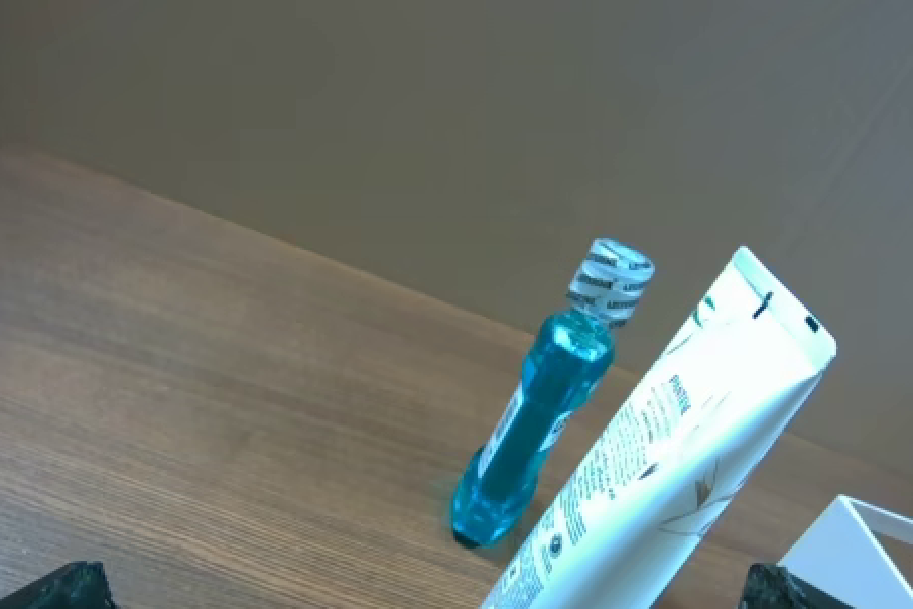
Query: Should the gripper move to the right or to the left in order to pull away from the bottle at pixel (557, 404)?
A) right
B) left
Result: B
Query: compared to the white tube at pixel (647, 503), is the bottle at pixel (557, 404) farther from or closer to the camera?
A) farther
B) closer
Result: A
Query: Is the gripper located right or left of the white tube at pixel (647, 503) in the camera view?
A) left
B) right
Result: A
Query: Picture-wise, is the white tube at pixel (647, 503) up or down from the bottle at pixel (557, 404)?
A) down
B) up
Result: A
